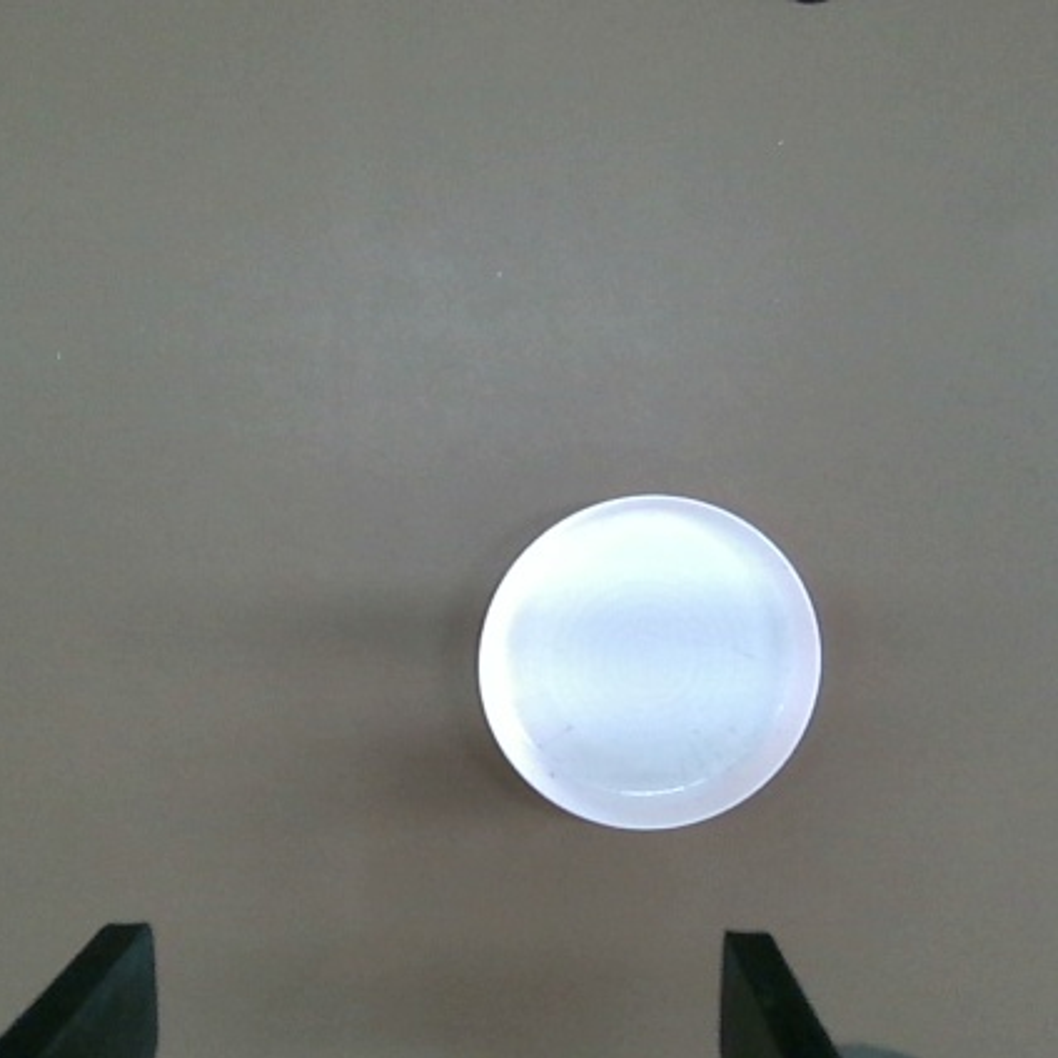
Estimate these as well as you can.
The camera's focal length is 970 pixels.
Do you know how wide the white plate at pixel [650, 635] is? 18 cm
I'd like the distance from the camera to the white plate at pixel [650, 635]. 54 cm
